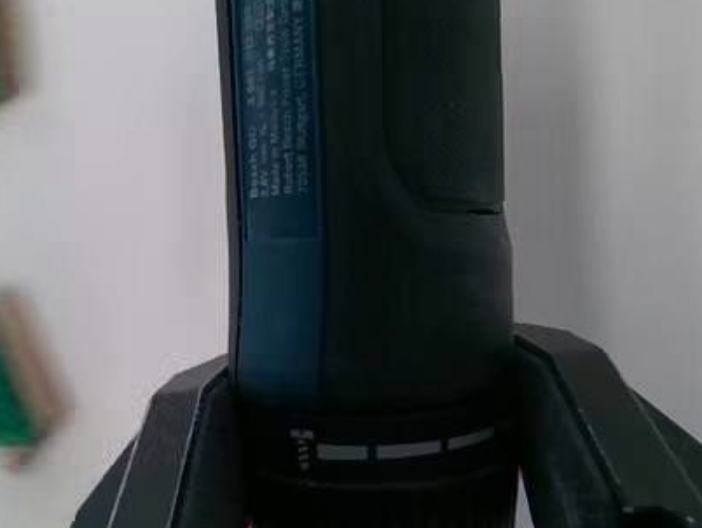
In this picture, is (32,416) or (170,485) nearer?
(170,485)

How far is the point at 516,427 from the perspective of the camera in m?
0.085

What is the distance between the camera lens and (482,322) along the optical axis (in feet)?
0.263

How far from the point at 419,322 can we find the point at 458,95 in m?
0.026

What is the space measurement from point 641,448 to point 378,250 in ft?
0.108

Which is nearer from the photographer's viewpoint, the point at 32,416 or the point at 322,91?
the point at 322,91

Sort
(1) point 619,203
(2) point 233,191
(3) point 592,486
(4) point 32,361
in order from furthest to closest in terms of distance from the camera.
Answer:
(4) point 32,361
(1) point 619,203
(2) point 233,191
(3) point 592,486

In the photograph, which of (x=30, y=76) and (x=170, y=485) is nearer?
(x=170, y=485)

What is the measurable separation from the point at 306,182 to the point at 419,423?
0.098ft

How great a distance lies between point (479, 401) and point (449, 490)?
1.1 cm

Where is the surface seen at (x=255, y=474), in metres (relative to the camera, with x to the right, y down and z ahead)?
(-0.012, 0.026, 0.084)

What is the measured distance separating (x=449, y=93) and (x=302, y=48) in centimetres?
1.7

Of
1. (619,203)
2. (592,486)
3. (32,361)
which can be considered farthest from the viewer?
(32,361)

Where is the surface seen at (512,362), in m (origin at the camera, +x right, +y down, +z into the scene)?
(0.020, 0.012, 0.084)

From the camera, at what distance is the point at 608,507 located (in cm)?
6.2

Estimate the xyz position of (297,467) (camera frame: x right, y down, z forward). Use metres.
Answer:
(-0.006, 0.024, 0.079)

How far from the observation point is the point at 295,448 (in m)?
0.078

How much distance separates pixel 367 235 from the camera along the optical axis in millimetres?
76

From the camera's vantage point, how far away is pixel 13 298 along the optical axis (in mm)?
202

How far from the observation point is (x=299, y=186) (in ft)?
0.252

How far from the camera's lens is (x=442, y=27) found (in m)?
0.078

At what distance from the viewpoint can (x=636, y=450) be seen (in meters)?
0.065
